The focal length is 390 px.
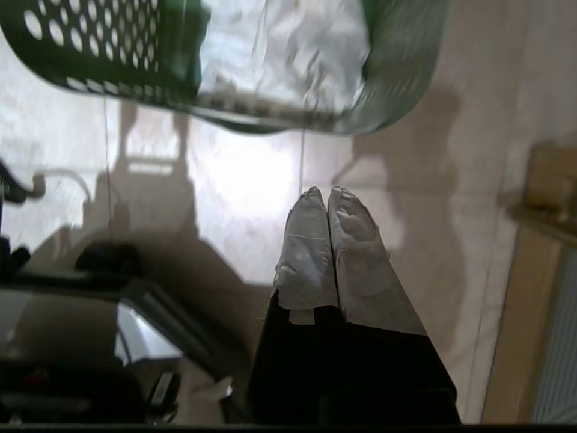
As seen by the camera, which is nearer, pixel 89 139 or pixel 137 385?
pixel 137 385

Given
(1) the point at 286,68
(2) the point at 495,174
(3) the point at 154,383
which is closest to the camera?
(3) the point at 154,383

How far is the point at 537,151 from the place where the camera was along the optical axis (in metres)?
0.59

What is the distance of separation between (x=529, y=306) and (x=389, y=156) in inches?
12.84

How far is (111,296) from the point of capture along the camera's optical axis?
17.47 inches

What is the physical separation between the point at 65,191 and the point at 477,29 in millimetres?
714

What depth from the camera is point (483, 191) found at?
0.63 meters

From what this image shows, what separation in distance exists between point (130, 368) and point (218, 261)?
250 millimetres

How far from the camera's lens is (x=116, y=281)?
487 millimetres

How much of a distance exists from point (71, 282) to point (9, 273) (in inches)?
3.20

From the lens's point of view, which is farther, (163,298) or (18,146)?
(18,146)

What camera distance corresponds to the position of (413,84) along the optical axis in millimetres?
330

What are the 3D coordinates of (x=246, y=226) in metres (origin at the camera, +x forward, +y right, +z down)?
(0.662, -0.072, 0.016)

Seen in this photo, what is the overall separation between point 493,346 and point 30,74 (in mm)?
920

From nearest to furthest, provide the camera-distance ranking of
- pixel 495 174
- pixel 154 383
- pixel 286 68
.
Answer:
pixel 154 383
pixel 286 68
pixel 495 174

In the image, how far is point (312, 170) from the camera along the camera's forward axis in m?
0.64

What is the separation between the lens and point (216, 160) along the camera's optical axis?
2.112 feet

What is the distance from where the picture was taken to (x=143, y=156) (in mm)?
650

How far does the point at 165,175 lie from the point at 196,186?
5.5 cm

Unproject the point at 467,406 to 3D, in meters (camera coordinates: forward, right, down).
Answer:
(0.721, 0.337, 0.356)

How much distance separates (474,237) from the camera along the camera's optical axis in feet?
2.12

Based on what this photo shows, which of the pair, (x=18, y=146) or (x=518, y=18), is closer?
(x=518, y=18)

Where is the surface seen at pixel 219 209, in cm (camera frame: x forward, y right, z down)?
(65.9, -11.7, -1.2)
